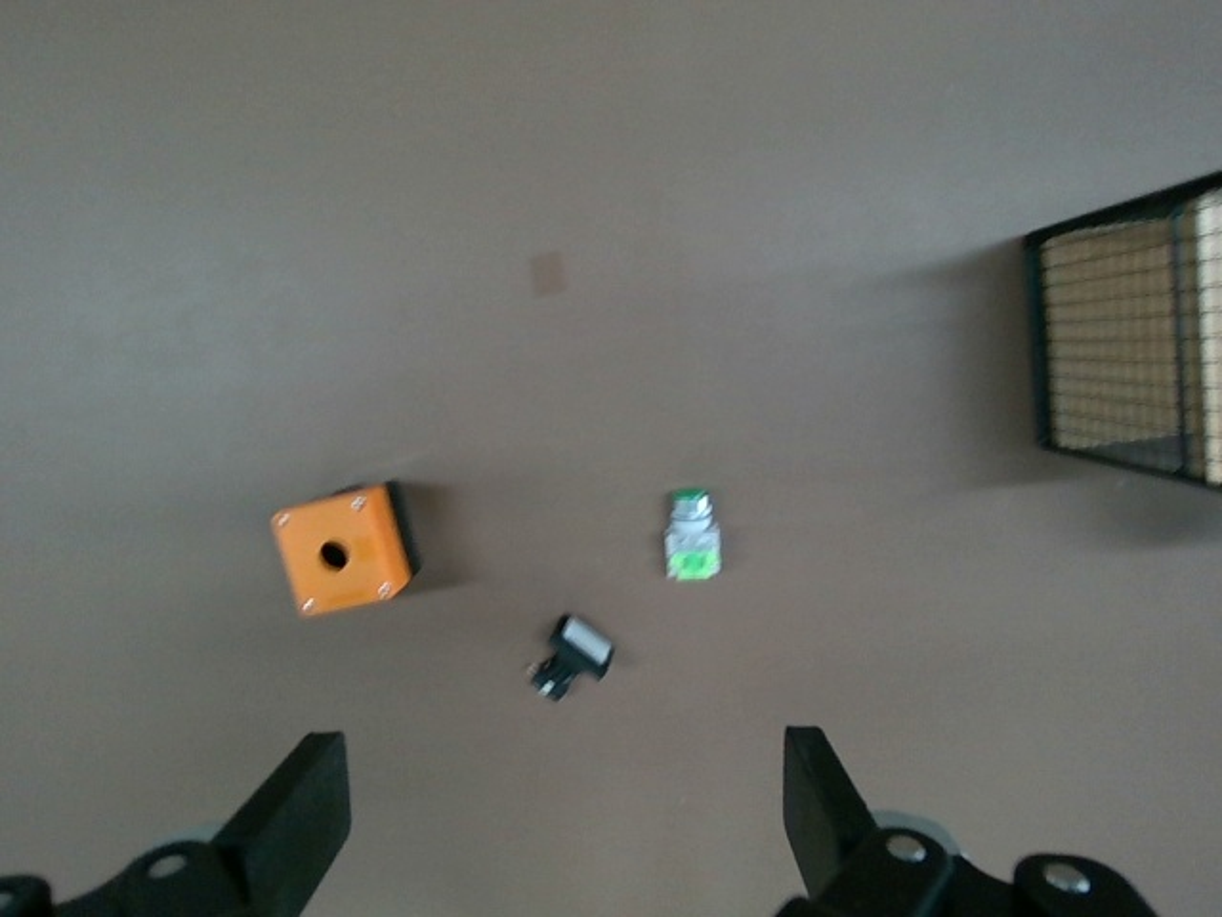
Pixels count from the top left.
**Question:** Along the viewing direction, how far away is the orange box at pixel x=340, y=543?
**Answer:** 52.4 cm

**Question:** How broad is the orange box at pixel x=340, y=543?
**Answer:** 8.4 cm

